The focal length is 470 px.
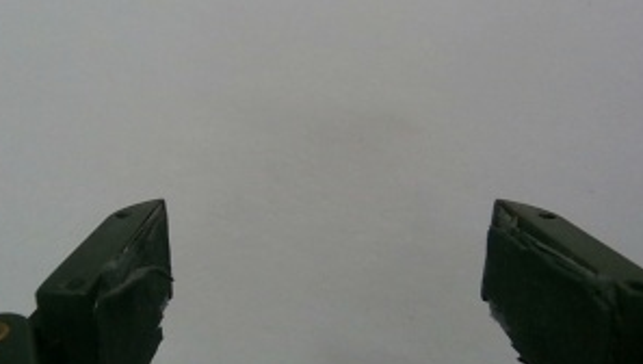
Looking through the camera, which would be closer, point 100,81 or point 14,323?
point 14,323

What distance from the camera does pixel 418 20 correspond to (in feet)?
0.77

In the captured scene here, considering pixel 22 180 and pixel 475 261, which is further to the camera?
pixel 22 180

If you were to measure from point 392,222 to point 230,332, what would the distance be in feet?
0.23

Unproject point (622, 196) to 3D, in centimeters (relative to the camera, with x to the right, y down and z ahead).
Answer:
(11.0, 0.5, 18.0)

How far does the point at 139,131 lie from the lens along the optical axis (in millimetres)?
204

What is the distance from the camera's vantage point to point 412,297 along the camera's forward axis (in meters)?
0.16

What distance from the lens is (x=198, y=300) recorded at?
0.16 m

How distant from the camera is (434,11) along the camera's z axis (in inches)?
9.36

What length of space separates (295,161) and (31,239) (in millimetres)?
109

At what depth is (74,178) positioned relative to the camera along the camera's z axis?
0.628ft

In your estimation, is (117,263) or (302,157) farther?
(302,157)

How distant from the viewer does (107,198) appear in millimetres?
185

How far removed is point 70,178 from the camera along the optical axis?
0.628 ft

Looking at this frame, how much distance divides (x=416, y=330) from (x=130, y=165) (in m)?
0.13

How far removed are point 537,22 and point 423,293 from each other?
0.485 ft

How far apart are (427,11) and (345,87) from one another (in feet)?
0.21

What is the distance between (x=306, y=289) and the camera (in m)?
0.16

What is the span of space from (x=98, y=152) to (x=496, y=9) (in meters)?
0.20

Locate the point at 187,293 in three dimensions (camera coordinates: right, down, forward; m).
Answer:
(-0.048, 0.040, 0.163)

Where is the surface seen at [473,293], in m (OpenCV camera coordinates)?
(0.051, 0.038, 0.161)

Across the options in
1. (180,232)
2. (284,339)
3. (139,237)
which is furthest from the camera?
(180,232)

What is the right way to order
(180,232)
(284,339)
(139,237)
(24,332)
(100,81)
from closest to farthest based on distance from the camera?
(24,332) → (139,237) → (284,339) → (180,232) → (100,81)
